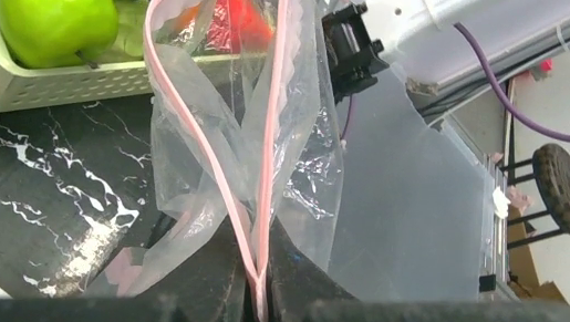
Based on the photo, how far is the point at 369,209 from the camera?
2.192 feet

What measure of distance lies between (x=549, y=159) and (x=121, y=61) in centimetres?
196.5

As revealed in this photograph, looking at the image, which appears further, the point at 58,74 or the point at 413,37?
the point at 413,37

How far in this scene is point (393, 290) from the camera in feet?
2.122

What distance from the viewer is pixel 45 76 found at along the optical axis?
32.0 cm

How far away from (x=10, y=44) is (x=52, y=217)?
138mm

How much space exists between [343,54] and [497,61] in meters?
0.406

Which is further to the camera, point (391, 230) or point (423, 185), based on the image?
point (423, 185)

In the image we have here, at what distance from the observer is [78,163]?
398mm

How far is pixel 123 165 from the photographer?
427 millimetres

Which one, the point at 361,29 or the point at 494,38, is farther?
the point at 494,38

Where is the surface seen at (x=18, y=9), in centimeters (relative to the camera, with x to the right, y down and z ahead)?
(-16.7, -9.5, 28.7)

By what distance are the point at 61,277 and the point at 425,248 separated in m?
0.541

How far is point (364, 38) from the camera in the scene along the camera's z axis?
51.9 centimetres

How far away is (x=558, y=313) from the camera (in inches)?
1.35

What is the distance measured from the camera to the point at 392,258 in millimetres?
668

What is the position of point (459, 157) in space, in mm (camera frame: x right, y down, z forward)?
(336, -7, 940)
